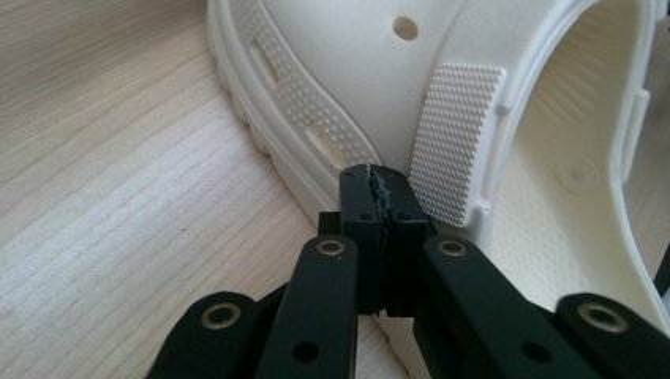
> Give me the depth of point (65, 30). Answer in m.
0.135m
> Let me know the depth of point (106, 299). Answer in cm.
11.9cm
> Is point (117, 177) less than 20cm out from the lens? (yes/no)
yes
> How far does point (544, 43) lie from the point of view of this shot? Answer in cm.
8.5cm
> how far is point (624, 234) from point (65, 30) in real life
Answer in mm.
252mm
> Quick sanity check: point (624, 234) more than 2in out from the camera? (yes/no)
yes
